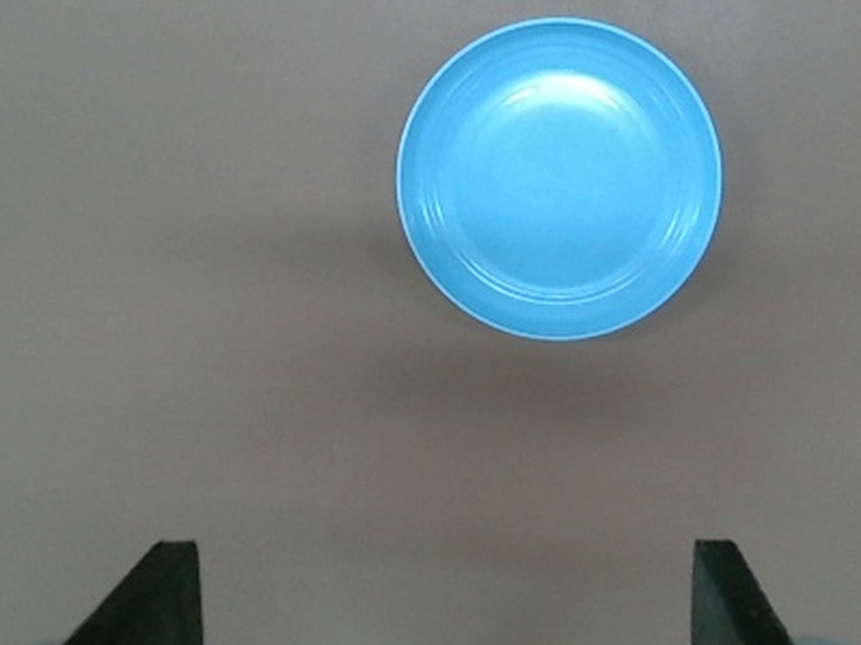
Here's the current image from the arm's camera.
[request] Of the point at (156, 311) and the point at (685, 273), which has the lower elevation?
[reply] It's the point at (156, 311).
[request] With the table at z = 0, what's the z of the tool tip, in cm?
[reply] The tips are 38.1 centimetres up.
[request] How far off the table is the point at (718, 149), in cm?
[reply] Its height is 2.6 centimetres.
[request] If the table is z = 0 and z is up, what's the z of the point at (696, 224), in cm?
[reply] Its height is 1.7 centimetres.
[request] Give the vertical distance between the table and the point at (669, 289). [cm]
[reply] It's 2.2 centimetres up.
